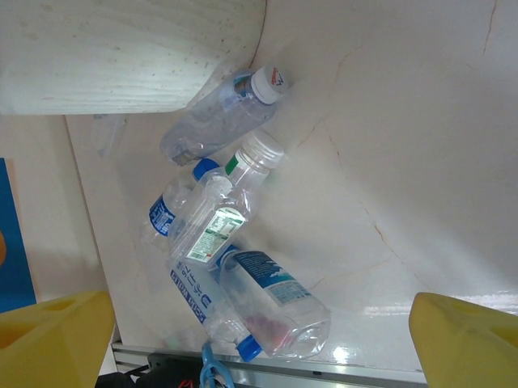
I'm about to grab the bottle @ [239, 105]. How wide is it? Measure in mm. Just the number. 54
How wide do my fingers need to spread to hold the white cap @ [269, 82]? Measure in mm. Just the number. 30
